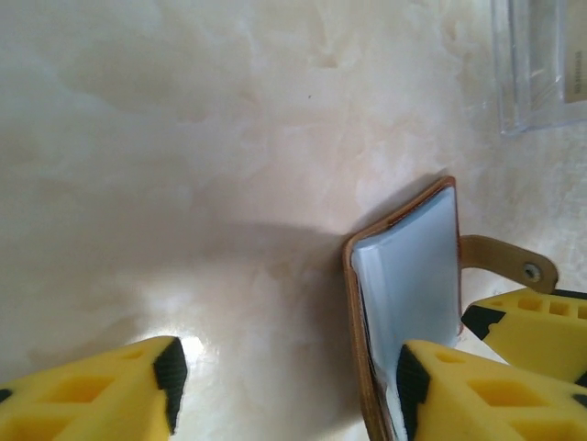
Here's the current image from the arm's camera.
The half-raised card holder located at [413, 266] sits 16 centimetres from the camera.
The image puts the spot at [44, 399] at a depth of 6 centimetres.
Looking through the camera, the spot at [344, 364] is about 16 centimetres away.
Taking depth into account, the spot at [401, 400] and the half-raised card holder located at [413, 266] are 8 centimetres apart.
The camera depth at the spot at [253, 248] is 12 centimetres.
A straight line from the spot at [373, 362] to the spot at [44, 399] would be 13 centimetres long.
